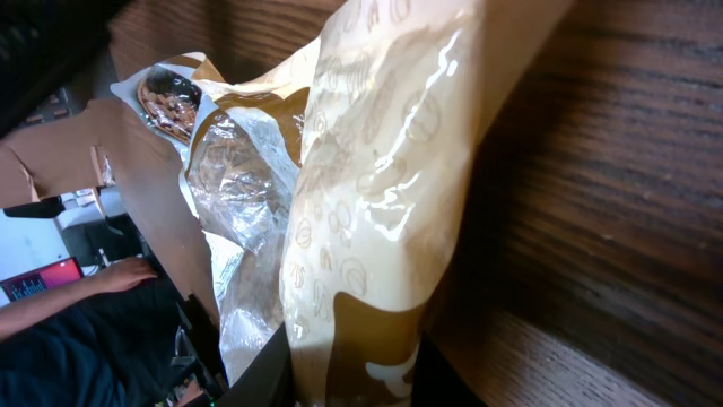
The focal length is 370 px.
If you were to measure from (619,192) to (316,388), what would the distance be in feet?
0.221

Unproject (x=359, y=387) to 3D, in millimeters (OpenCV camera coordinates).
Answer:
(0, 34, 67)

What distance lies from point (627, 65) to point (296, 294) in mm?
72

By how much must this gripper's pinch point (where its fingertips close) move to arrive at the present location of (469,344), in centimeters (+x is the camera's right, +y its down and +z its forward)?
(3.3, 0.7, 1.3)

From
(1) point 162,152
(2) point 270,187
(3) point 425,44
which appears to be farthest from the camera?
(1) point 162,152

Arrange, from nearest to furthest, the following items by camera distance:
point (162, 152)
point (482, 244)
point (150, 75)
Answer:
point (482, 244)
point (150, 75)
point (162, 152)

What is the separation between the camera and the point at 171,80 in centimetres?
13.8

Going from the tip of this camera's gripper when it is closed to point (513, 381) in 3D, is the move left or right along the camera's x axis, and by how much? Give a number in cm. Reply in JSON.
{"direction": "right", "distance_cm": 3.0}

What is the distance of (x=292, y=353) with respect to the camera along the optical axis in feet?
0.240

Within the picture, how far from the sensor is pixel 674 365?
6.9 cm

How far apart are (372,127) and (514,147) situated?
0.117ft

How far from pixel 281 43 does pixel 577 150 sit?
0.104m

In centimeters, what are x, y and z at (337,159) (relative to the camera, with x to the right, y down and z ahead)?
(-0.4, -0.8, 6.7)

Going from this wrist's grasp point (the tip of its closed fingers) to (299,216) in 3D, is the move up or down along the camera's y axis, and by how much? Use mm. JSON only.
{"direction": "up", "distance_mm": 32}

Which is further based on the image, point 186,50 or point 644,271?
point 186,50

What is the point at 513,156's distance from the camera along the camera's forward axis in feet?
0.262

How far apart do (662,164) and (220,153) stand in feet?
0.375

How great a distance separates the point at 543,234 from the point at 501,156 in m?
0.019

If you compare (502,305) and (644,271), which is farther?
(502,305)

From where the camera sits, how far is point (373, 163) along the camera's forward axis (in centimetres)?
6.1

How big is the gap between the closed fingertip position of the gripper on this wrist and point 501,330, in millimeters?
38

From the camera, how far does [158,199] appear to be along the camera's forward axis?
1.313ft

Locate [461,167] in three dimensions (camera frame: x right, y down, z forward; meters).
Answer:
(0.016, -0.005, 0.057)

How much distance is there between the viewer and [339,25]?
0.242 ft

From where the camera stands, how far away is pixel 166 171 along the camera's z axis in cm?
32.7

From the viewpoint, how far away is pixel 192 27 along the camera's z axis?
18.6 centimetres

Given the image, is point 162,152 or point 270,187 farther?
point 162,152
